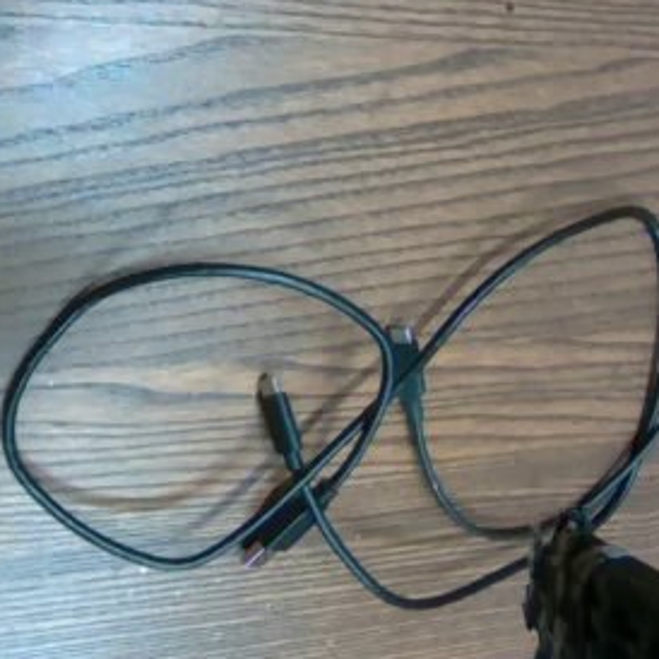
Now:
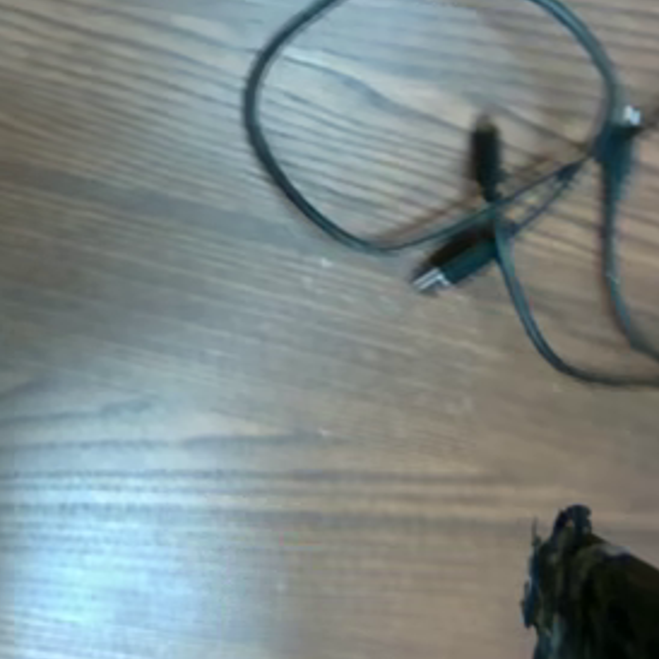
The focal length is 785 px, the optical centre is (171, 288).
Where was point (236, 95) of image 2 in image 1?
out of view
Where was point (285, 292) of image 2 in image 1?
[108, 611]
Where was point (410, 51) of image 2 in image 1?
[169, 339]
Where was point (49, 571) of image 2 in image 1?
out of view
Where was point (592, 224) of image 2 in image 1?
[404, 439]
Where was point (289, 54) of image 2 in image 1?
[38, 382]
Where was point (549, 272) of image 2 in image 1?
[374, 496]
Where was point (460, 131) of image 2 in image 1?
[245, 397]
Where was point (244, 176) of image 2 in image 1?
[27, 517]
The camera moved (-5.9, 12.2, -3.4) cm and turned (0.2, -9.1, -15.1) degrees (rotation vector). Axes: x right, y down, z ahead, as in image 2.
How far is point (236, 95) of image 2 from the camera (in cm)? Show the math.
In image 1: out of view, so can't triangulate
Depth by eye ≈ 32.1 cm
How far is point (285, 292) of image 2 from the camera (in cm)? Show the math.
In image 1: (108, 611)
Lens distortion: small
With the camera's turn undone = (108, 611) rotated by (-0.2, 9.1, 15.1) degrees = (150, 600)
Disparity in y = 600 - 292 = 308 px
Pixels from centre = 600 - 288 = 312 px
Depth = (focal length * move down - pixels from centre * move ahead) / disparity = (785 * 12.2 - 312 * (-3.4)) / 308 = (9577 - (-1060.8)) / 308 = 10637.8 / 308 = 34.5 cm
